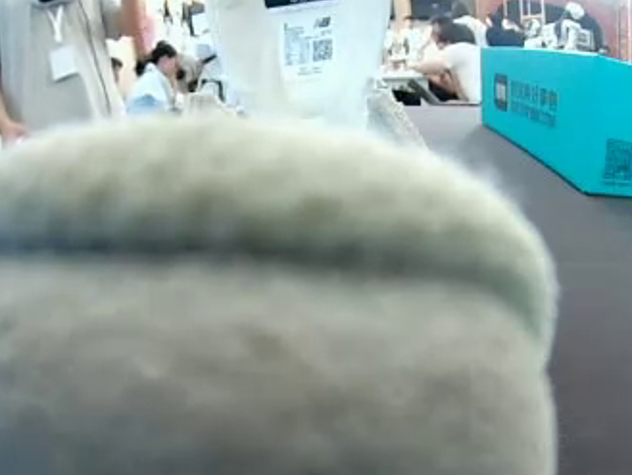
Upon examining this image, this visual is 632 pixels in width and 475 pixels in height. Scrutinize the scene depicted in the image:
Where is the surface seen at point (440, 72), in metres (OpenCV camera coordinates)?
(0.753, -1.071, 2.316)

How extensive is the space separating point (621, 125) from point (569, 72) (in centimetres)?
7.7

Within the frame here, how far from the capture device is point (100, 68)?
106.9 centimetres

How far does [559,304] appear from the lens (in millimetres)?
191

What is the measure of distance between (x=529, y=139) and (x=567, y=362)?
0.391m

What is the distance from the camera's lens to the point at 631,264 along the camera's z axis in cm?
22.0

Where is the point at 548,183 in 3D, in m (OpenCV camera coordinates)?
(0.234, -0.067, 0.366)

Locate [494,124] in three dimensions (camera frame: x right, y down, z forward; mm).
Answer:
(274, -191, 579)

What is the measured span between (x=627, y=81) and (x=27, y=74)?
129.4 cm

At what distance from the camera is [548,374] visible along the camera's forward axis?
14.8cm

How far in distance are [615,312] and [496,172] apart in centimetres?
24.5

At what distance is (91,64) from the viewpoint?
1025 millimetres

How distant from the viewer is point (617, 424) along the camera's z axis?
0.116 meters

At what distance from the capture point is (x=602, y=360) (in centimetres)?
14.9

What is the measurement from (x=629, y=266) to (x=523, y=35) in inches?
210.62

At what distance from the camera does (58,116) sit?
961 mm

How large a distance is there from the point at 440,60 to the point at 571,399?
98.55 inches

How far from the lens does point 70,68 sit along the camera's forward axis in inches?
36.63
